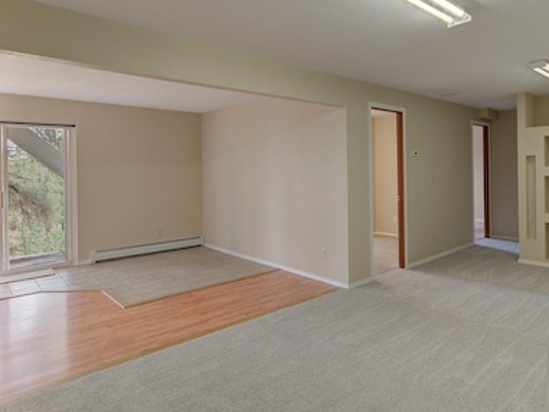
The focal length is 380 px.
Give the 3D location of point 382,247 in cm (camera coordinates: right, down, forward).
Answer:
(205, 75, 687)

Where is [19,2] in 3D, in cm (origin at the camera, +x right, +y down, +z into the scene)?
(-156, -129, 256)

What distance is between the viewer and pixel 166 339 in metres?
3.52

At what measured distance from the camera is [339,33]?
292cm

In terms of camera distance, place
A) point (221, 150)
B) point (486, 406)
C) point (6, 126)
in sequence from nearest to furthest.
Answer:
1. point (486, 406)
2. point (6, 126)
3. point (221, 150)

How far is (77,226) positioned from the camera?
6520mm

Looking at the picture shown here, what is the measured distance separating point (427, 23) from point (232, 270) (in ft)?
13.9

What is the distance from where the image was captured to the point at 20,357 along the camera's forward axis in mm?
3392

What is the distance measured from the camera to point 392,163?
25.4ft

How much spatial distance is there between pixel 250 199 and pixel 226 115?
1638 mm

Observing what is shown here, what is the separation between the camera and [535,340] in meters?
2.86

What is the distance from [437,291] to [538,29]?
288cm

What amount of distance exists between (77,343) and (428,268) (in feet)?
13.8

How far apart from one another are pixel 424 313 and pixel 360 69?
2.66 meters

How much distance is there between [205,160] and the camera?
7.62 meters

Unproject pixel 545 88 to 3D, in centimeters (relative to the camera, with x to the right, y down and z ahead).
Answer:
(381, -165, 467)

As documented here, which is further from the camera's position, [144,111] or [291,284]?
[144,111]

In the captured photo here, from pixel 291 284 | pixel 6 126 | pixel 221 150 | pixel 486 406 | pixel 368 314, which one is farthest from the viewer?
pixel 221 150

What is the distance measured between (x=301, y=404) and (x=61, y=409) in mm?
1453

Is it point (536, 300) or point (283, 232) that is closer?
point (536, 300)

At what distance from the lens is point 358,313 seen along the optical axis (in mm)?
3734

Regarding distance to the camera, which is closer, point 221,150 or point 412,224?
point 412,224

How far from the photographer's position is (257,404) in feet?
8.03
